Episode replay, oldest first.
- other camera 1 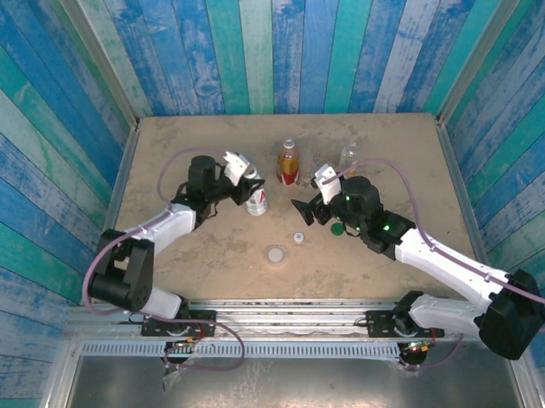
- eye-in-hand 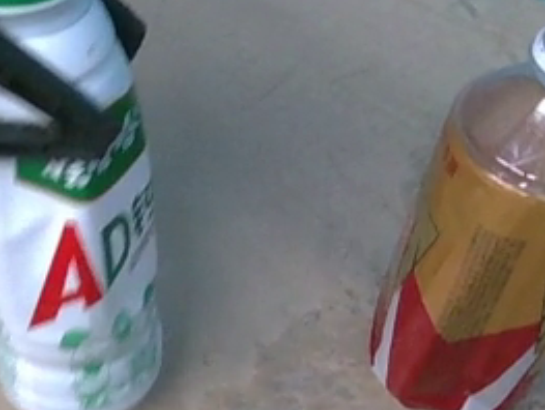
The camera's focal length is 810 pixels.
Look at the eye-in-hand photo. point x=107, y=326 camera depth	27.4 centimeters
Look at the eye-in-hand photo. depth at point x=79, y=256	24.8 centimeters
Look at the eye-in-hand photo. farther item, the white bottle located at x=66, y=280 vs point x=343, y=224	point x=343, y=224
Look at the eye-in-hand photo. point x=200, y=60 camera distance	50.5 centimeters
